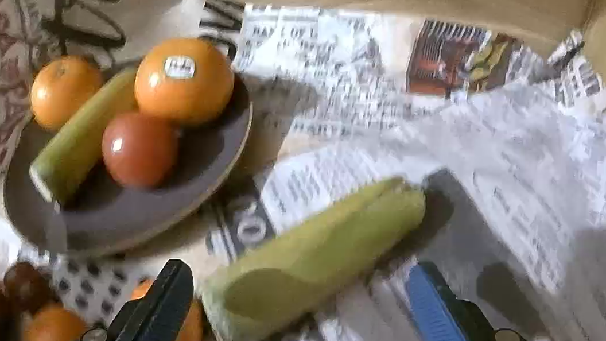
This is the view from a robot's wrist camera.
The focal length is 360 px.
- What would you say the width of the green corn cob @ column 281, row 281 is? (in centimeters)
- 3.4 centimeters
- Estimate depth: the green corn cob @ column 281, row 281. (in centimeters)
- 13.7 centimeters
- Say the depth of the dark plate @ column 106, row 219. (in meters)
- 0.188 meters
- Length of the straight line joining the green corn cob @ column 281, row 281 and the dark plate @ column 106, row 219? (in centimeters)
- 12.0 centimeters
